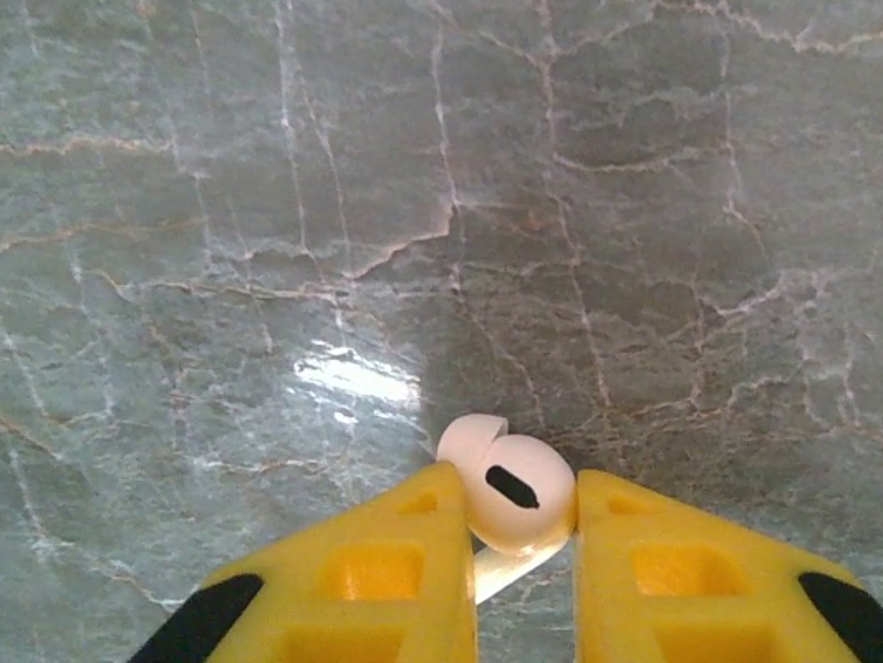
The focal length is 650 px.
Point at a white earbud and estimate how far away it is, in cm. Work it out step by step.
Location: (517, 481)
Edge pixels: (480, 415), (545, 548)
Size in pixels = √((545 - 480)² + (548 - 415)²) = 148 px
Physical size ≈ 2.0 cm
Distance from the camera = focal length × physical size / size in pixels = 650 × 2.0 / 148 = 8.8 cm
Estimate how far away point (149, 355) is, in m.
0.101
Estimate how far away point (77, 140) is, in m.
0.093
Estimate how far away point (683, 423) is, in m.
0.093
